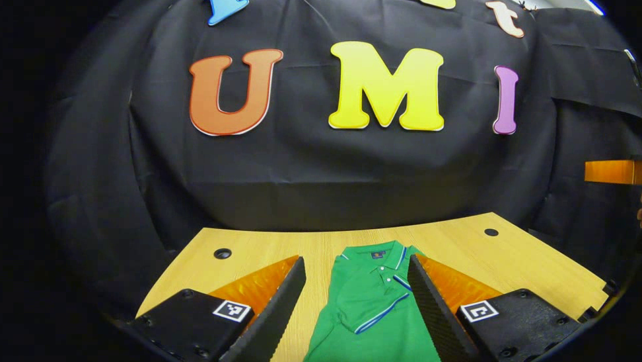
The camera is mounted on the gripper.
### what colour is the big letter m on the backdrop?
yellow

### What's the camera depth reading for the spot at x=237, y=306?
0.073 m.

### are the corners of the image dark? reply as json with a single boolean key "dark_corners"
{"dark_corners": true}

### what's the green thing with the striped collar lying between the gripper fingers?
a polo shirt

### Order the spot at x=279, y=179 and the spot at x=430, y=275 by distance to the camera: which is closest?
The spot at x=430, y=275.

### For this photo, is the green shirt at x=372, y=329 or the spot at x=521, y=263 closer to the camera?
The green shirt.

